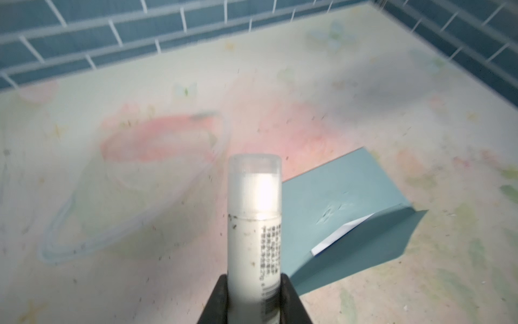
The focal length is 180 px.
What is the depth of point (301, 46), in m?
0.40
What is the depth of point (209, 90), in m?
0.33
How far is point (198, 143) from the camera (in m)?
0.28
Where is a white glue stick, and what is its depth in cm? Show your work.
Position in the image: (254, 170)
Endpoints: (227, 238), (280, 239)
Span in pixels = sqrt((280 - 227)**2 + (239 - 238)**2) = 53 px
Real span ~ 2.3 cm
Depth = focal length * real span / span in pixels = 180 * 2.3 / 53 = 7.8 cm
